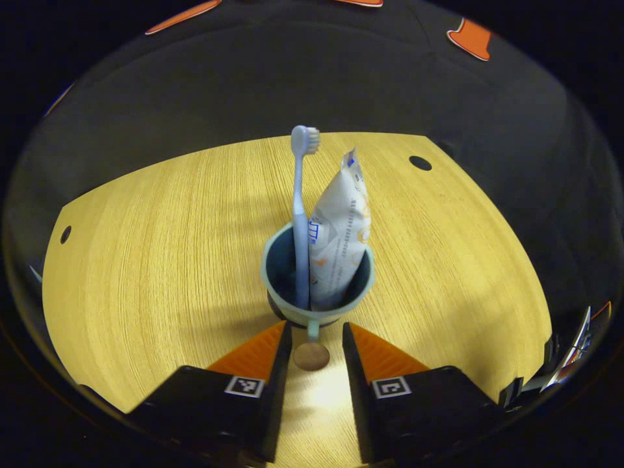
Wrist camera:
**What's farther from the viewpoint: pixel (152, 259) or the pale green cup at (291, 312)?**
The more distant is pixel (152, 259).

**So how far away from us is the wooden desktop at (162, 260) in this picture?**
Depth: 24.4 cm.

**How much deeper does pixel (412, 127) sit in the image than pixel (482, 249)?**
About 13.2 cm further away.

